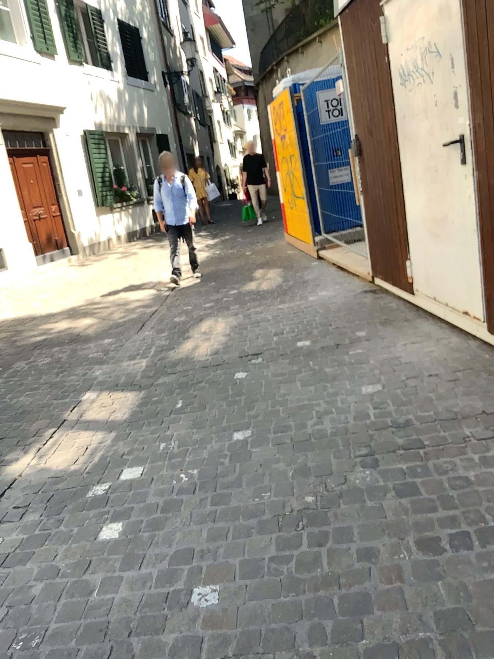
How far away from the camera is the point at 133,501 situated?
2447mm

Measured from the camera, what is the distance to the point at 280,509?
2.20 meters

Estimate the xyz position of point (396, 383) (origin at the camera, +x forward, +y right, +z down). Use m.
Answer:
(3.12, 0.84, 0.32)

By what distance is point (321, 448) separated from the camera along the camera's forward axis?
2594 mm

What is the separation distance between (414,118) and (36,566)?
10.7 feet

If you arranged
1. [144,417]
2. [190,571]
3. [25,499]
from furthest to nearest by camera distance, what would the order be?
[144,417], [25,499], [190,571]

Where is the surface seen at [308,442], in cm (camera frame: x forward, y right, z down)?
(267, 29, 56)

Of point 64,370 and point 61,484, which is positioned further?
point 64,370

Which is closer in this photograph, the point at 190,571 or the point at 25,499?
the point at 190,571

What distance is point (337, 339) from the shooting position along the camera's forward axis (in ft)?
13.1

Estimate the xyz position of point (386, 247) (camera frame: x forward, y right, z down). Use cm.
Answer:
(458, 115, -67)

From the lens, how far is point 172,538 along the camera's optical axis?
2.15 meters

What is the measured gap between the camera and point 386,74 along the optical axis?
154 inches

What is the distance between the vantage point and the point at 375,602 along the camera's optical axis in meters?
1.68

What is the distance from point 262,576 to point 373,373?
171 centimetres

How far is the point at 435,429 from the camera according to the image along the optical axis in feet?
8.40

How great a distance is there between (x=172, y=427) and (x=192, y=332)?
1862 millimetres

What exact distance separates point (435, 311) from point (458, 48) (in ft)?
5.62

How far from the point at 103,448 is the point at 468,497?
1891 mm

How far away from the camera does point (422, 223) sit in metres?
3.77

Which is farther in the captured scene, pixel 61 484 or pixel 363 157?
pixel 363 157

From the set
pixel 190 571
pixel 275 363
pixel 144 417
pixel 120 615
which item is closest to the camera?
pixel 120 615

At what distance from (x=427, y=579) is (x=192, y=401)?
1.96 m
